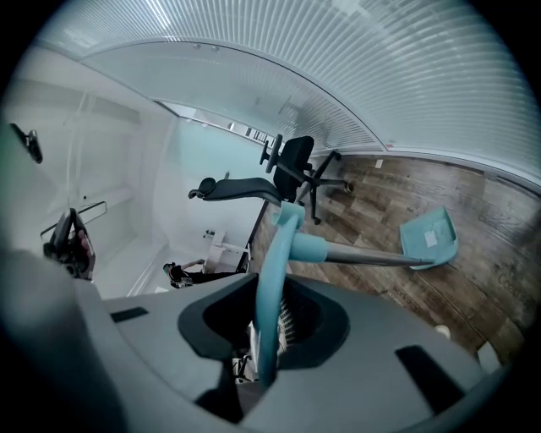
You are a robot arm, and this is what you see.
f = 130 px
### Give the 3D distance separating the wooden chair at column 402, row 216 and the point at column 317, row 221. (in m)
I can't answer that: there isn't a wooden chair in the photo.

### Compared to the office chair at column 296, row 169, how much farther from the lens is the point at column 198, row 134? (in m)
1.22 m

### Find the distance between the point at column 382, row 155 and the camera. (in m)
0.65 m

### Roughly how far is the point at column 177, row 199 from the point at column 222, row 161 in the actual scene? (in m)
1.27 m

